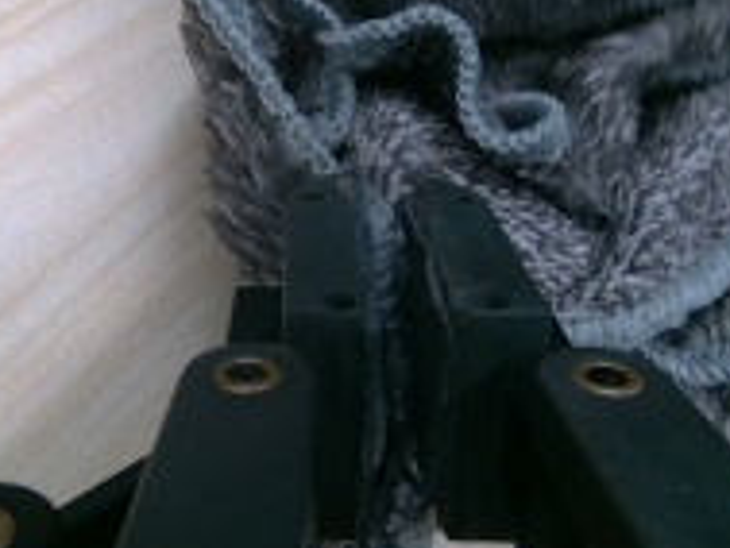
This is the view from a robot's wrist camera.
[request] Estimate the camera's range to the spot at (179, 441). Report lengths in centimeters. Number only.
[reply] 6.2
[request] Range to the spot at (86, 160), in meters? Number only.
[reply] 0.140
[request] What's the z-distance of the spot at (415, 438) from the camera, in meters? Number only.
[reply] 0.087
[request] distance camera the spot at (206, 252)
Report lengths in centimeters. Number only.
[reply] 14.0
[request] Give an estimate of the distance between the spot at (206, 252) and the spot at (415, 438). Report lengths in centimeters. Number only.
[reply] 6.5
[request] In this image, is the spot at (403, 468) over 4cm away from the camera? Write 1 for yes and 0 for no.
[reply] 1
